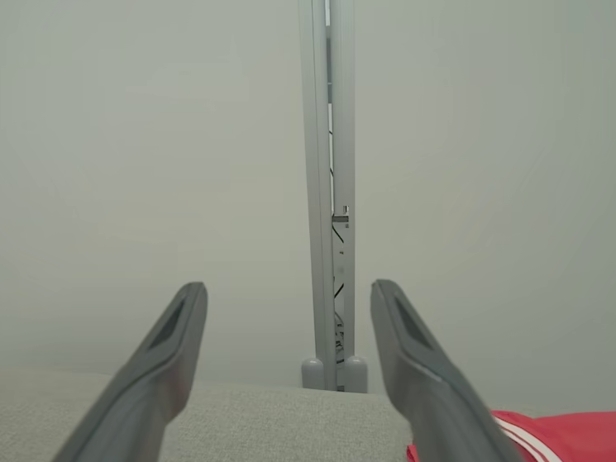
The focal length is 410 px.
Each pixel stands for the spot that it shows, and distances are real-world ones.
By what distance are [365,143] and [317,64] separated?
0.406ft

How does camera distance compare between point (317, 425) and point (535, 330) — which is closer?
point (317, 425)

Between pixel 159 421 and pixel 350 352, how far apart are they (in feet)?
2.054

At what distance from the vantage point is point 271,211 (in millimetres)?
624

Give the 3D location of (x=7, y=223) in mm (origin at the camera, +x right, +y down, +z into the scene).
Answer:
(-522, -14, 679)

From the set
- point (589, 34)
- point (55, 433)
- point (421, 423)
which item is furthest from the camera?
point (589, 34)

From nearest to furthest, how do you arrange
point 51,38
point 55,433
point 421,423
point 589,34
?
point 421,423 < point 55,433 < point 589,34 < point 51,38

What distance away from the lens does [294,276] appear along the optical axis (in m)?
0.643

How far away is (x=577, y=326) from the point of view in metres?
0.600

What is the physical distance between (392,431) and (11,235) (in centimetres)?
70.6

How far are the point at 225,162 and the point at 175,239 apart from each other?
0.151 meters

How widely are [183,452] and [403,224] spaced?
1.401 feet

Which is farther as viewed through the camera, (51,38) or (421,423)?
(51,38)

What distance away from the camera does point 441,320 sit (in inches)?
24.71

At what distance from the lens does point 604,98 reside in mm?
534

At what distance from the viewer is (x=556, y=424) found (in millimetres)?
287

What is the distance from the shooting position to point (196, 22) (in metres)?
0.576

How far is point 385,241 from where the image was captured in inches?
24.24

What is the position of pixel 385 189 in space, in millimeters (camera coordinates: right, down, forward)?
(111, -59, 599)

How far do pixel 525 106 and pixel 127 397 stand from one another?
604 mm

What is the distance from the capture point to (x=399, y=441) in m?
0.313

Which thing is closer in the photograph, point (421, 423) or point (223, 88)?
point (421, 423)

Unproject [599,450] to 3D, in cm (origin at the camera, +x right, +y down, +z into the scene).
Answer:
(18.6, 14.0, 25.5)
